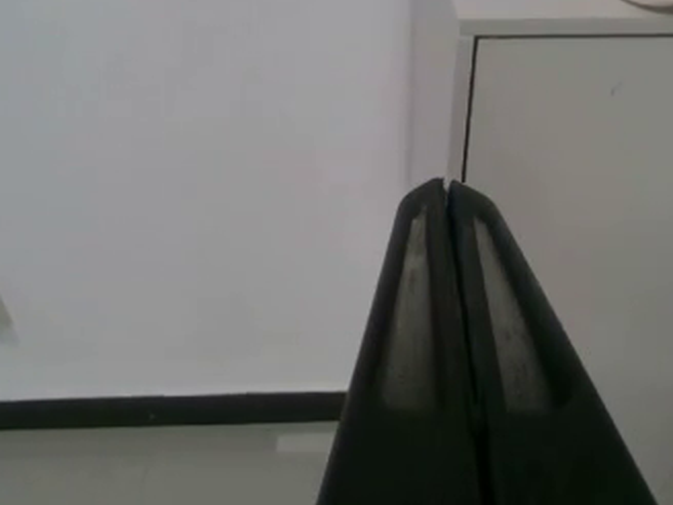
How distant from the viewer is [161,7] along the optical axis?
2.265 feet

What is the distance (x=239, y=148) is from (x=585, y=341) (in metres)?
0.45

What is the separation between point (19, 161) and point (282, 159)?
1.002ft

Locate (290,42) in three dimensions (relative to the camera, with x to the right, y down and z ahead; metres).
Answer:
(-0.050, -0.225, 0.708)

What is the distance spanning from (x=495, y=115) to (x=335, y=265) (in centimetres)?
50.5

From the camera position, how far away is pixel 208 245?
87.8 centimetres

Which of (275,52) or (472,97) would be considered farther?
(275,52)

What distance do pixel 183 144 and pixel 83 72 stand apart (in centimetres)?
12.9

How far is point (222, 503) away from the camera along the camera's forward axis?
1026 mm

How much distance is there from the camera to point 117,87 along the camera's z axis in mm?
743

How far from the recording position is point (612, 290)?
0.53 m

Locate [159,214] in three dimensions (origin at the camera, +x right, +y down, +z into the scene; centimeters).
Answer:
(-22.1, -4.8, 84.8)

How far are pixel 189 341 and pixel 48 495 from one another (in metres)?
0.33

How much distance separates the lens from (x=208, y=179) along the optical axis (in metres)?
0.81

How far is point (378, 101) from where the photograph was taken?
2.438 ft

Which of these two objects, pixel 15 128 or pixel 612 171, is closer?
pixel 612 171

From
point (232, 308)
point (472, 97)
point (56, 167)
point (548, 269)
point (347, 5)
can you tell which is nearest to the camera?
point (472, 97)

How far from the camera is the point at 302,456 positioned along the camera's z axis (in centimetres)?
106.6

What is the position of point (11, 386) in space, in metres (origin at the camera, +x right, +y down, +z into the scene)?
(-0.497, 0.205, 1.059)

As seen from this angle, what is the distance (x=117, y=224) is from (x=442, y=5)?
1.839 feet

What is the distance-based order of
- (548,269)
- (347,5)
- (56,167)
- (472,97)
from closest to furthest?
(472,97) < (548,269) < (347,5) < (56,167)

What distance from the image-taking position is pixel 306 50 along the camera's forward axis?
0.71 metres

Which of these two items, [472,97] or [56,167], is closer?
[472,97]
